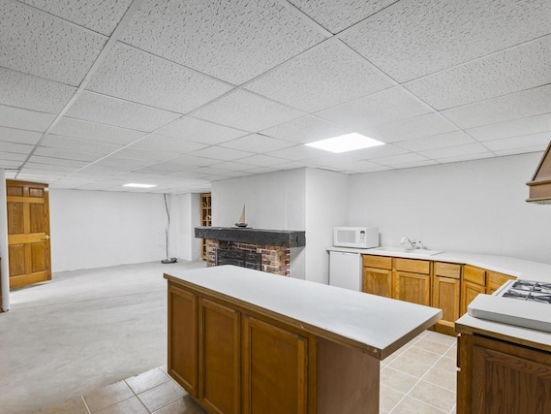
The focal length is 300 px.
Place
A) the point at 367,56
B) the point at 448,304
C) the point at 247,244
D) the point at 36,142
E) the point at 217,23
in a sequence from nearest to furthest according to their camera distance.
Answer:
the point at 217,23 < the point at 367,56 < the point at 36,142 < the point at 448,304 < the point at 247,244

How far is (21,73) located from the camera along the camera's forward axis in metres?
1.50

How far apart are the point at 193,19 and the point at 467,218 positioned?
425 centimetres

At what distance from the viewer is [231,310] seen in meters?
1.92

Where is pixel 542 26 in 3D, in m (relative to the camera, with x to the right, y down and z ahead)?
(1.03, -0.70, 1.16)

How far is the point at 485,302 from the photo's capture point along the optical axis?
1780 mm

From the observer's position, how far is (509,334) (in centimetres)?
146

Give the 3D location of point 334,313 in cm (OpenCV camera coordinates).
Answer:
(30, 55, 155)

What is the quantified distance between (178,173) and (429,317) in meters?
4.39

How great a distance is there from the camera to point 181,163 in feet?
13.5

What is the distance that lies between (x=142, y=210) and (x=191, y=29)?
8.96m

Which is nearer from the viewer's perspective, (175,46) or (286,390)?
(175,46)

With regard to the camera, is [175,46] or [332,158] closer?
[175,46]

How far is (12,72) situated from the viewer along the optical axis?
1.49m

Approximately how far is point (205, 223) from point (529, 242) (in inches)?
300

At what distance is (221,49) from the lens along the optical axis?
131 centimetres

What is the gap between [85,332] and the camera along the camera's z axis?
3811 mm

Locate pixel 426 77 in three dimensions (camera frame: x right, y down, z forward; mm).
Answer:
(800, -687, 1597)

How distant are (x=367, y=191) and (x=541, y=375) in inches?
152

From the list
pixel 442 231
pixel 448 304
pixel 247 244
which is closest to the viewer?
pixel 448 304

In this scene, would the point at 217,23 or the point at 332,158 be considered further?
the point at 332,158

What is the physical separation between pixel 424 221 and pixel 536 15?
3.74 m

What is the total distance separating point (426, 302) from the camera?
12.3 ft
